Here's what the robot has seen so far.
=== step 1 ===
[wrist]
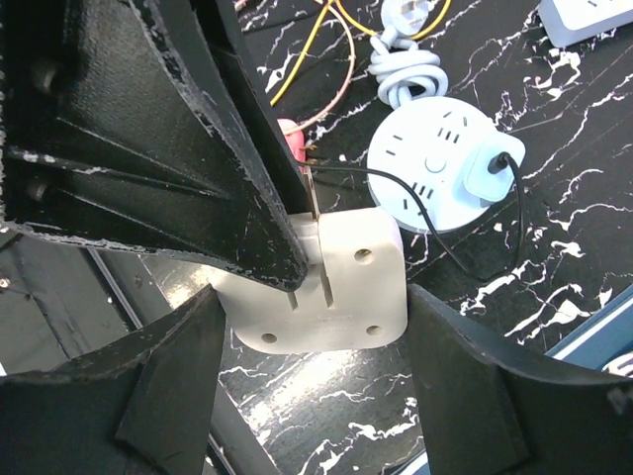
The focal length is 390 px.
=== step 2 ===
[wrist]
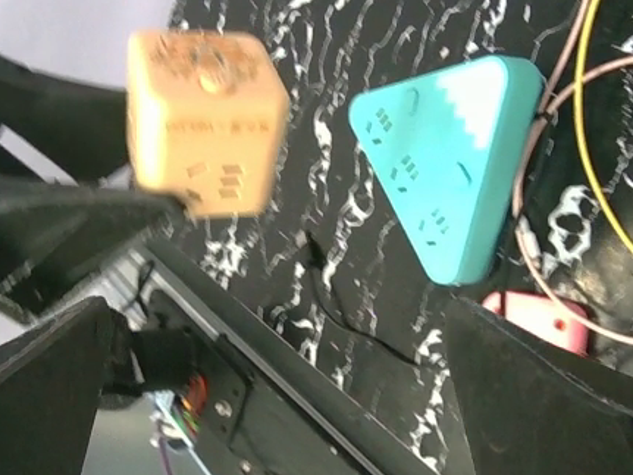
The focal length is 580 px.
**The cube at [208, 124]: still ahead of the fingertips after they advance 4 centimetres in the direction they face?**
Yes

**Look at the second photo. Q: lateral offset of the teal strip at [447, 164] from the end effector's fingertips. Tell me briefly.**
Roughly 9.9 centimetres right for the teal strip at [447, 164].

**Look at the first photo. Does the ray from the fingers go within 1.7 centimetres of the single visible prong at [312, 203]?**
No

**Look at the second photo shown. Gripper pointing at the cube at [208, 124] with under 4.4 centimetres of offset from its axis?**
Yes

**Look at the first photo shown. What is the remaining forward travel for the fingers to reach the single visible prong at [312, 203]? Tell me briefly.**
0.8 centimetres.

